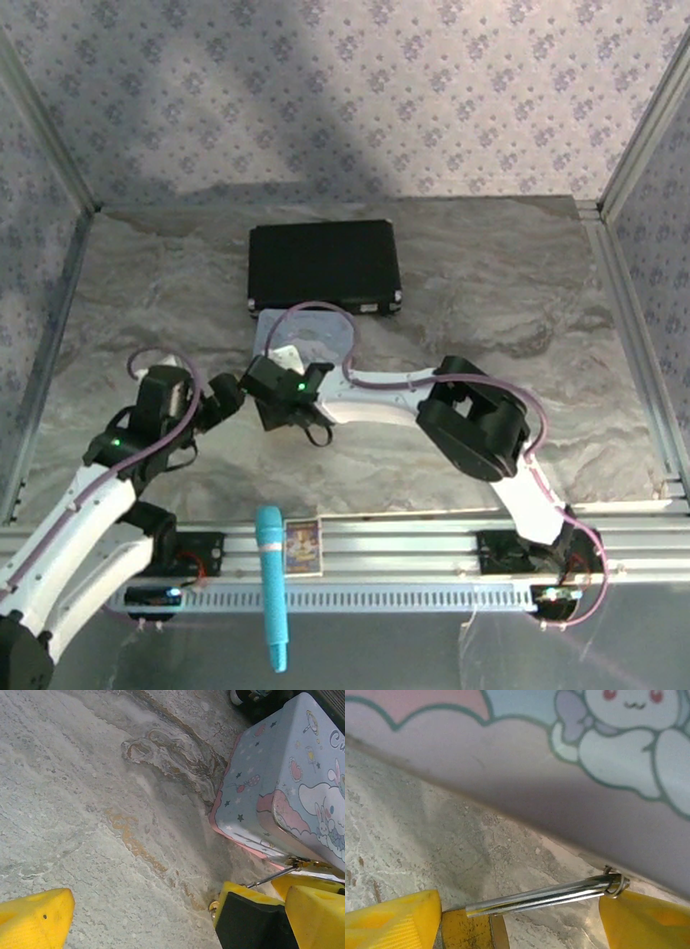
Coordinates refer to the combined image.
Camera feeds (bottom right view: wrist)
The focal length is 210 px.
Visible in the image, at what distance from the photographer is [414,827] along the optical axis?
0.345 feet

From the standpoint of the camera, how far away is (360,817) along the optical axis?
0.348 feet

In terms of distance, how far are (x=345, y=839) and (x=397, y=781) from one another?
39 mm

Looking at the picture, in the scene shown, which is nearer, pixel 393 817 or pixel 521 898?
pixel 521 898

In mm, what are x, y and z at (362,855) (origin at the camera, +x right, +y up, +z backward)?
(-78, -18, -105)

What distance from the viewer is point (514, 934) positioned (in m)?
0.102

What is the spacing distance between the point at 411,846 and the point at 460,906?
0.038 metres

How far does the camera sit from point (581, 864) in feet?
0.336

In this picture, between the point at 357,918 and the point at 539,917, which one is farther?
the point at 539,917

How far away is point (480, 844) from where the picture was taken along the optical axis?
0.341 ft

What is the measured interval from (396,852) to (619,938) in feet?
0.347

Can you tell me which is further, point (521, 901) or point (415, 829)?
point (415, 829)

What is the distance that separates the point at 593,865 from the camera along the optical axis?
0.102 meters

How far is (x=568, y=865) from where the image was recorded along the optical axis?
0.336ft

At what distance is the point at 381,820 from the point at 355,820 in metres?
0.013

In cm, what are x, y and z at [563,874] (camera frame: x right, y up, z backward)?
(2.2, -2.7, -10.2)

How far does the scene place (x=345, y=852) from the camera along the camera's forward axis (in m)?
0.105
